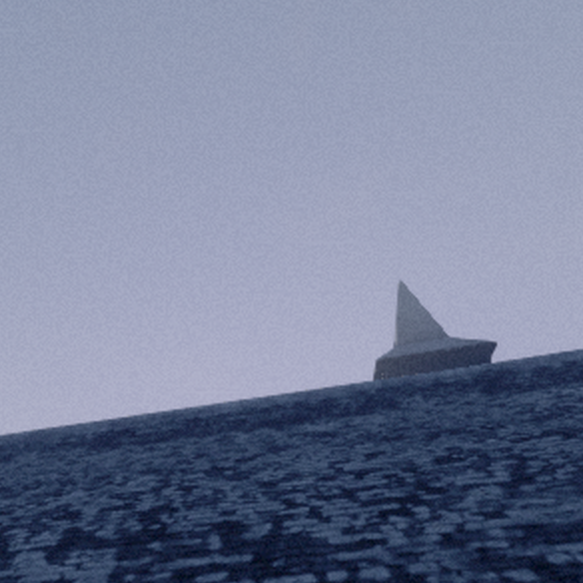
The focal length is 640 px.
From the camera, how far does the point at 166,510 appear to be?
25.9 ft

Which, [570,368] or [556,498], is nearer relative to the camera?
[556,498]

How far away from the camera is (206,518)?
7502 millimetres

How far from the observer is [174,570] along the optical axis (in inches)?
246

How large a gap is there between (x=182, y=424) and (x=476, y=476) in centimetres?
576

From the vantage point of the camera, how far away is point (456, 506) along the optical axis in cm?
718

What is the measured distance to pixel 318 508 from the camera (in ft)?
24.5

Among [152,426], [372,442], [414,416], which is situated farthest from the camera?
[152,426]

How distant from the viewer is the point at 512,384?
11713 millimetres

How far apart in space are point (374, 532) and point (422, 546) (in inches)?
23.1

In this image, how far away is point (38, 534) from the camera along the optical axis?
296 inches

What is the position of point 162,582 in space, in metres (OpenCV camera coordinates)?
(-1.31, 2.99, 6.01)

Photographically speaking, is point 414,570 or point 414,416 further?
point 414,416

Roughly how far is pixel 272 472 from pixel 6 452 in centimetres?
592

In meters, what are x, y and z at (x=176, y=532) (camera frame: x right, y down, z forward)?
(-1.37, 2.91, 7.18)

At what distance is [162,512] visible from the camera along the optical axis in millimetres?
7826

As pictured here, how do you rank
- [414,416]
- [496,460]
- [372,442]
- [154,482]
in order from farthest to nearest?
[414,416] → [372,442] → [154,482] → [496,460]

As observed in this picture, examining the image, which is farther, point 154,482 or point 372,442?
point 372,442

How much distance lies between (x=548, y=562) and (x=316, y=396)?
6.57 m

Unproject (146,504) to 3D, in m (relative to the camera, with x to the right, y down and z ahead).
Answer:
(-1.97, 2.92, 8.16)

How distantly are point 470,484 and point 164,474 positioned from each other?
14.4ft

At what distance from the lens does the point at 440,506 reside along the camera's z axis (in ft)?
23.7

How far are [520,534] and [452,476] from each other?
5.56 feet
